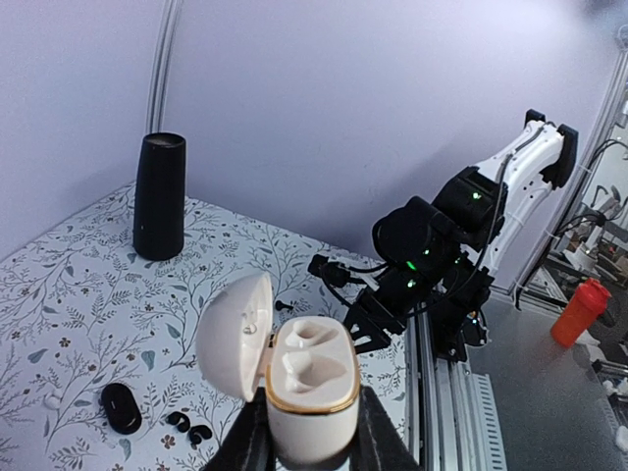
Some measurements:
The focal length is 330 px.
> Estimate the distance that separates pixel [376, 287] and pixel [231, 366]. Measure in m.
Roughly 0.346 metres
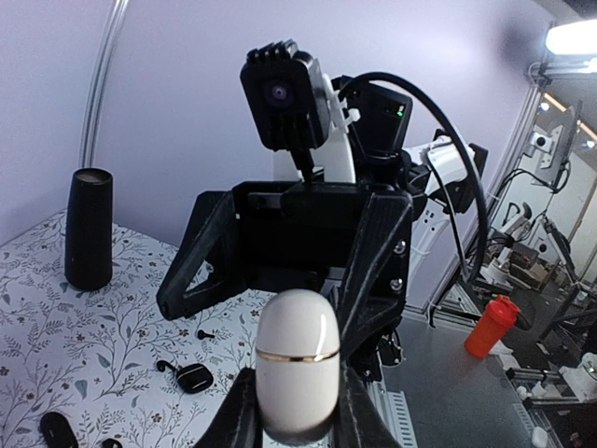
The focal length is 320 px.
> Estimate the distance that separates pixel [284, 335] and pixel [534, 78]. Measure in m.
Roughly 0.857 metres
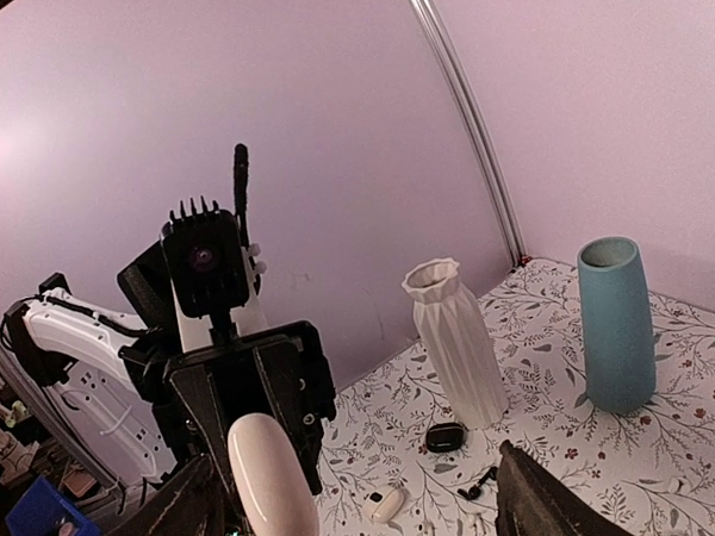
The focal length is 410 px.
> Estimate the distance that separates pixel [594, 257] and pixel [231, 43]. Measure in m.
Roughly 0.632 metres
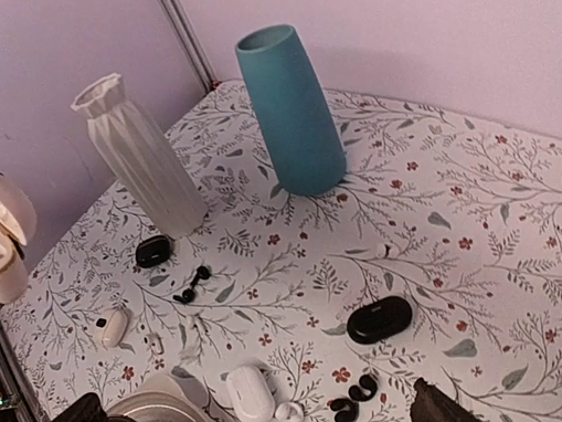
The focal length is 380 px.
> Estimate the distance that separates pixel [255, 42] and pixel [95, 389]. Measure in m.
Roughly 0.468 metres
